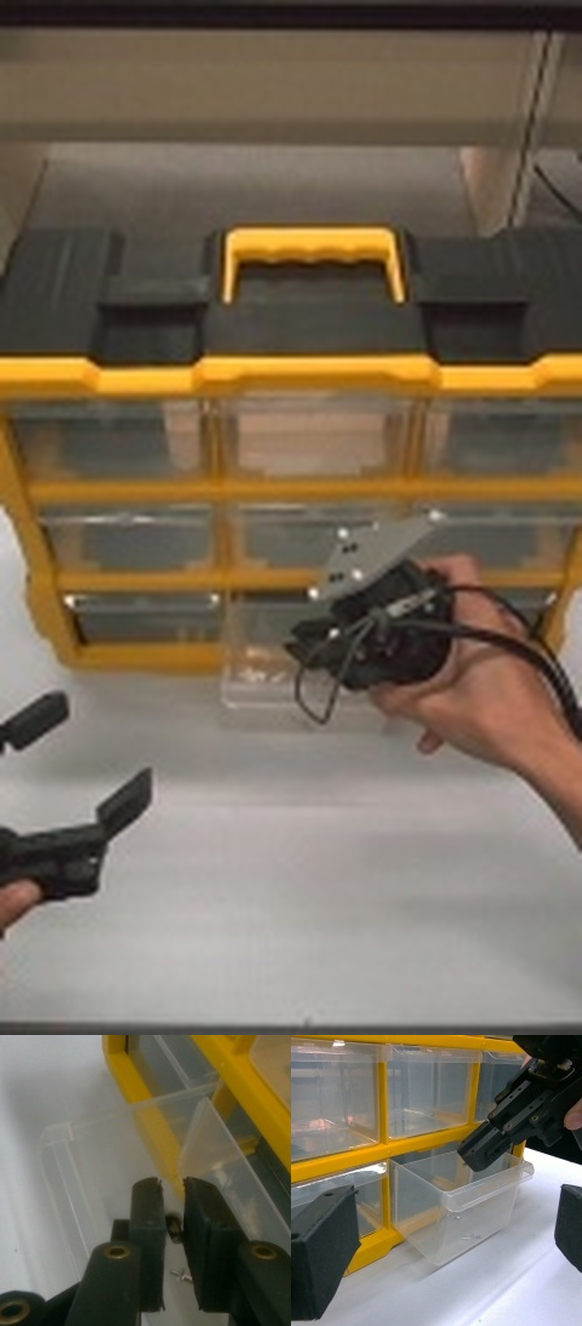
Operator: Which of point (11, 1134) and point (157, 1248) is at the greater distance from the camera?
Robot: point (11, 1134)
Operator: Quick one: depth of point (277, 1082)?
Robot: 12.1 cm
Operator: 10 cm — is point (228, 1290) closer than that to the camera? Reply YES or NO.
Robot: YES
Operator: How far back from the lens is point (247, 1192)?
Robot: 13.6 cm
